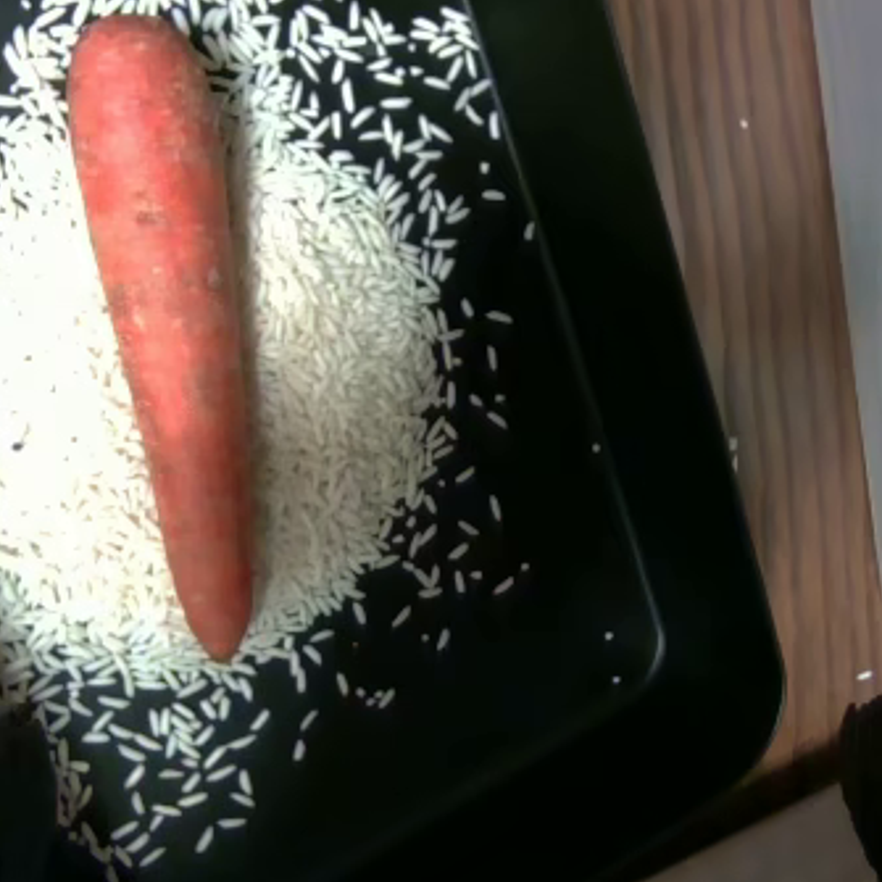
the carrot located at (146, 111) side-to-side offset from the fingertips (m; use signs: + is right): -0.054
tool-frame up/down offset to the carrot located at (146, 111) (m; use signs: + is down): -0.058
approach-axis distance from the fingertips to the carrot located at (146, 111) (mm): 96
